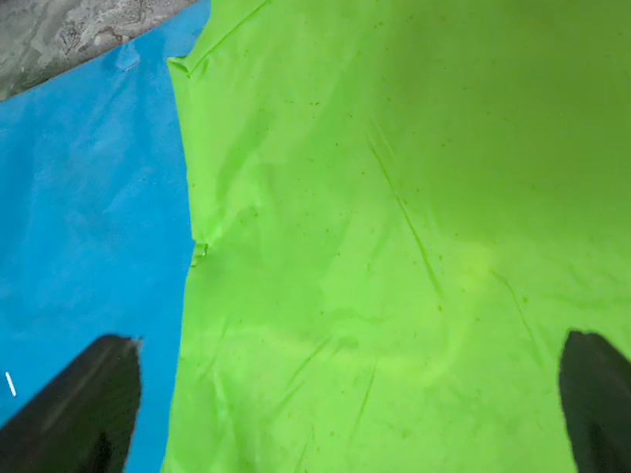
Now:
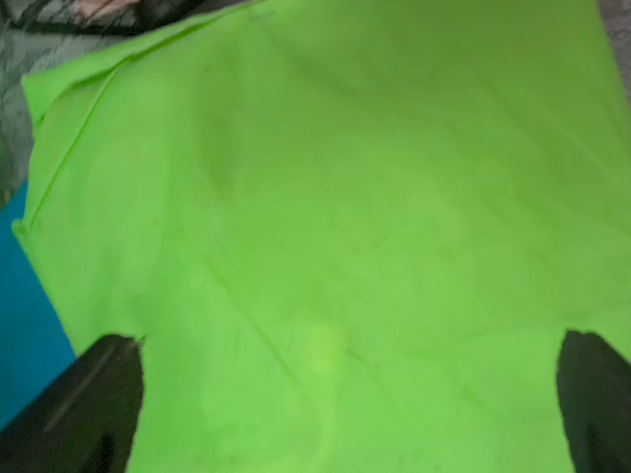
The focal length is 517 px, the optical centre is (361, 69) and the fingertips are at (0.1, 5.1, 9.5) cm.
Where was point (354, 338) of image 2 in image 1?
[508, 267]
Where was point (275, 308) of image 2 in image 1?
[435, 215]
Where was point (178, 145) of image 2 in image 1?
[371, 36]
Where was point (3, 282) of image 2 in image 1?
[116, 117]
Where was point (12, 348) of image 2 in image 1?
[95, 185]
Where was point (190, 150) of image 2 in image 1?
[382, 43]
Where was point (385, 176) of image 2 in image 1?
[577, 129]
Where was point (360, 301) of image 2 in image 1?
[522, 236]
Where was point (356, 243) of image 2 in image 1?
[530, 181]
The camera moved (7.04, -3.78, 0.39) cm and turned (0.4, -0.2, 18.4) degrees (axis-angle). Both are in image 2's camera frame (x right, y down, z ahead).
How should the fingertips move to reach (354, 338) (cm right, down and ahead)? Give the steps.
Match in image 1: (508, 267)
Lens distortion: small
Corrected for the turn = (508, 267) rotated by (-0.4, 0.2, -18.4) degrees = (566, 214)
Parallax in x = 566 - 354 = 212 px
Pixels from centre = 566 - 361 = 205 px
Depth = (focal length × move right - pixels from centre × move ahead) / parallax = (517 × 7.04 - 205 × 0.39) / 212 = (3639.68 - 79.95) / 212 = 3559.73 / 212 = 16.8 cm
Right of the camera ≈ -0.2 cm
Down from the camera ≈ 8.2 cm
From the fingertips = (right, down, depth) - fingertips = (-0.2, 8.2, 16.8) - (0.1, 5.1, 9.5) = (-0.3, 3.1, 7.3) cm
Is that point where the fingertips would close? no
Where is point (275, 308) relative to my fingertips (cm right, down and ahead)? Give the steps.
Match in image 1: (435, 215)
Lens distortion: small
Corrected for the turn = (435, 215) rotated by (-0.4, 0.2, -18.4) degrees = (480, 188)
Parallax in x = 480 - 275 = 205 px
Pixels from centre = 480 - 361 = 119 px
Depth = (focal length × move right - pixels from centre × move ahead) / parallax = (517 × 7.04 - 119 × 0.39) / 205 = (3639.68 - 46.41) / 205 = 3593.27 / 205 = 17.5 cm
Right of the camera ≈ -2.9 cm
Down from the camera ≈ 7.5 cm
From the fingertips = (right, down, depth) - fingertips = (-2.9, 7.5, 17.5) - (0.1, 5.1, 9.5) = (-3.0, 2.4, 8.0) cm
Is that point where the fingertips would close? no
